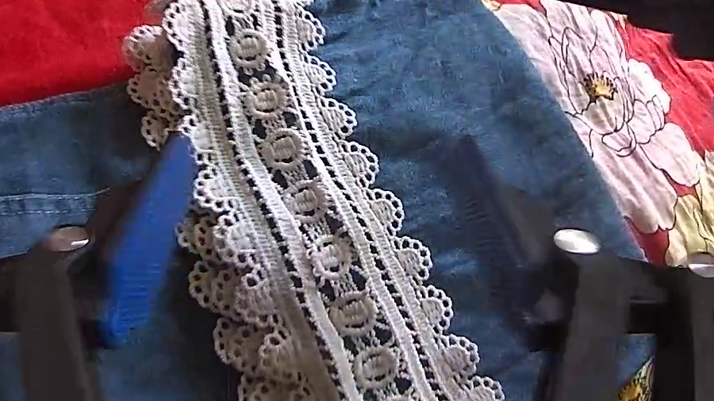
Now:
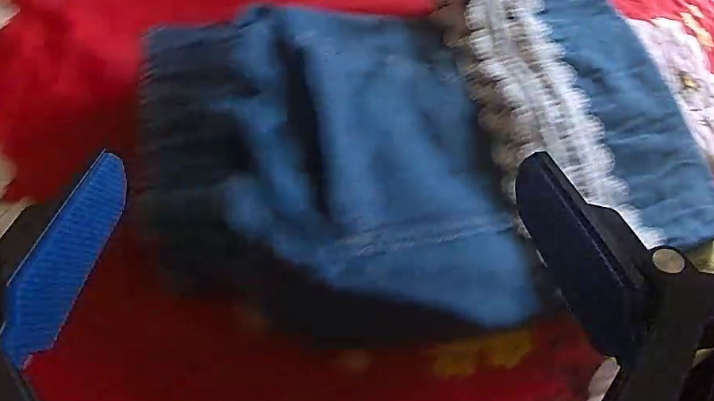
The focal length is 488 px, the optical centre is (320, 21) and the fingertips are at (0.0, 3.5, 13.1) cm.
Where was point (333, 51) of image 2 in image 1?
out of view
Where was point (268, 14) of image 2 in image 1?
out of view
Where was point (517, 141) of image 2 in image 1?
[254, 329]
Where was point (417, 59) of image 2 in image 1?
[76, 188]
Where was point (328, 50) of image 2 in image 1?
out of view
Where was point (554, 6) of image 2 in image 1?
[360, 22]
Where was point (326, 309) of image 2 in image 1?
out of view
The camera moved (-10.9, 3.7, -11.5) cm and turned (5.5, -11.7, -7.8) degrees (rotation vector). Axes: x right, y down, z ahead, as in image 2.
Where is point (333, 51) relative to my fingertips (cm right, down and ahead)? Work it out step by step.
Match in image 1: out of view, so can't triangulate
Depth by eye ≈ 22.6 cm
Right of the camera = (x − centre x) × depth ÷ focal length = (333 − 320) × 22.6 ÷ 488 = 0.6 cm
Down from the camera = (y − centre y) × depth ÷ focal length = (51 − 21) × 22.6 ÷ 488 = 1.4 cm
From the fingertips = (right, down, depth) − fingertips = (0.6, 1.4, 22.6) − (0.0, 3.5, 13.1) = (0.6, -2.1, 9.5) cm
Between the fingers? no
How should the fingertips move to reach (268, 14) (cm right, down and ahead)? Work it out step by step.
Match in image 1: out of view, so can't triangulate
Depth by eye ≈ 21.5 cm
Right of the camera = (x − centre x) × depth ÷ focal length = (268 − 320) × 21.5 ÷ 488 = -2.3 cm
Down from the camera = (y − centre y) × depth ÷ focal length = (14 − 21) × 21.5 ÷ 488 = -0.3 cm
From the fingertips = (right, down, depth) − fingertips = (-2.3, -0.3, 21.5) − (0.0, 3.5, 13.1) = (-2.3, -3.8, 8.4) cm
Between the fingers? no
